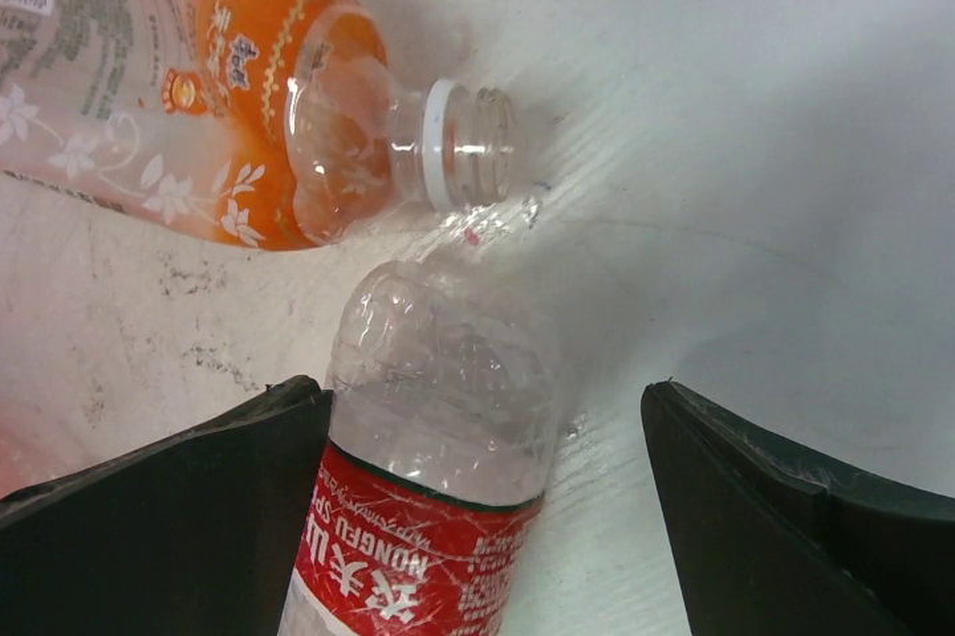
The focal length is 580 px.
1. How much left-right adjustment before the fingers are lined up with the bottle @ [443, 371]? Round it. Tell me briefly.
About 1 cm to the left.
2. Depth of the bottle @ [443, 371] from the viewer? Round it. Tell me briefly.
It's roughly 14 cm from the lens.
